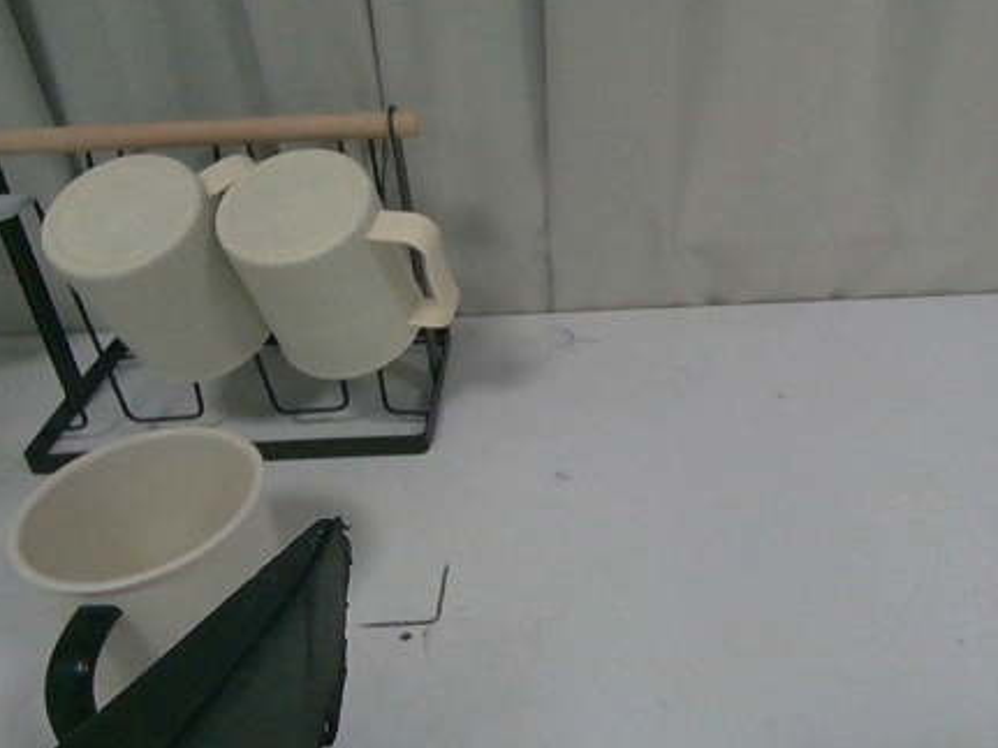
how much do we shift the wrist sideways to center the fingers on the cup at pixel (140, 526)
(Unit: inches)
8.7 to the left
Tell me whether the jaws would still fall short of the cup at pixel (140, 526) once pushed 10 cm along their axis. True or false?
True
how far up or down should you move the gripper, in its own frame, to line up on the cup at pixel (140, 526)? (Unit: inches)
8.6 down
